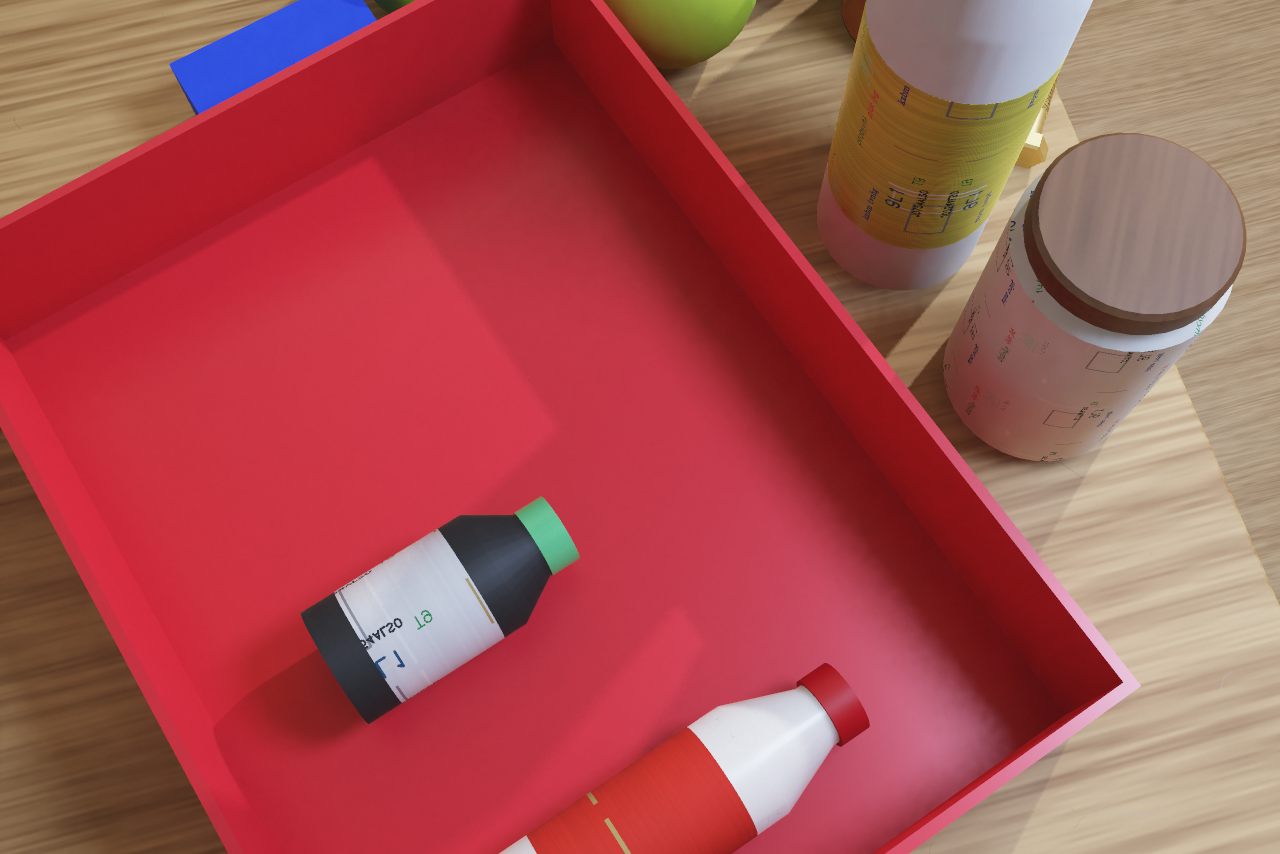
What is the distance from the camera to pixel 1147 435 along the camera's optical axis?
61.7 cm

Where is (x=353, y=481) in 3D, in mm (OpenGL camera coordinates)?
(-124, -24, -605)

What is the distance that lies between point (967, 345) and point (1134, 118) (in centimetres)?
112.5

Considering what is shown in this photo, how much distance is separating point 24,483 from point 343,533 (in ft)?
0.468

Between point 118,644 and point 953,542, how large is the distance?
1.072 ft

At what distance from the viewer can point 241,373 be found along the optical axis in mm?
623

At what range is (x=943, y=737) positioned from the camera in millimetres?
567

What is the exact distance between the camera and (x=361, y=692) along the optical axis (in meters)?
0.530

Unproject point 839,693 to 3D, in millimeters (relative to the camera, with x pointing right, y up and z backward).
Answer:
(76, -102, -534)

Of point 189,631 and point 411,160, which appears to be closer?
point 189,631

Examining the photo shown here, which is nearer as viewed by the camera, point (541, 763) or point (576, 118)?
point (541, 763)

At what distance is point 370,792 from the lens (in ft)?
1.834

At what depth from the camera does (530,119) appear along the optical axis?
66.9 cm

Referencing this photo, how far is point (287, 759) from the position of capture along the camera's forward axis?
1.849 ft

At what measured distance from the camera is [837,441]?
0.612 metres

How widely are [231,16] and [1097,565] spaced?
19.11 inches

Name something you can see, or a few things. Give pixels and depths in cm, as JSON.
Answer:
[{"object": "jar", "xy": [1093, 294], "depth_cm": 48.1}]

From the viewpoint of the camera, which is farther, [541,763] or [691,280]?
[691,280]
